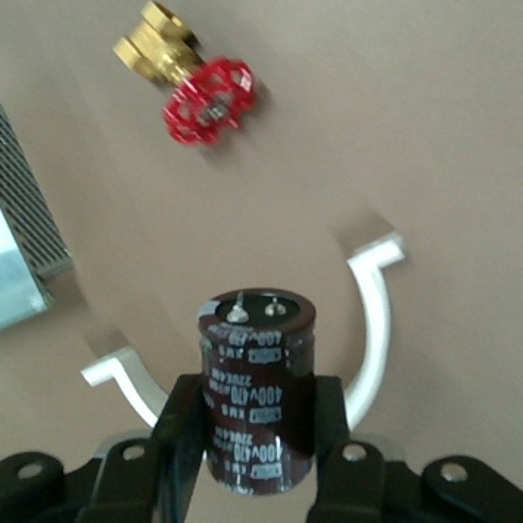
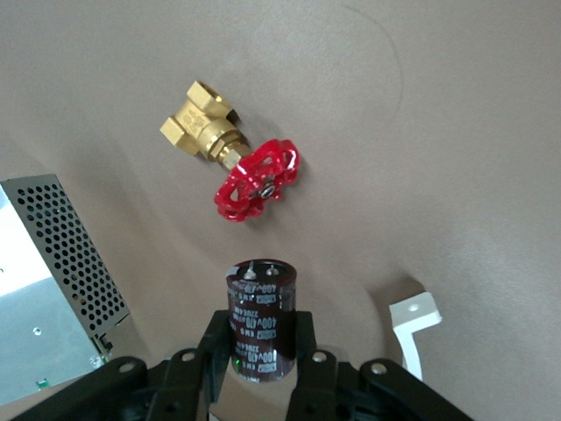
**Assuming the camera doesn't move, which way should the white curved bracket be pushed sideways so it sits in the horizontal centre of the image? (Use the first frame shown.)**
left

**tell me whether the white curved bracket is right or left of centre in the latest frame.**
right

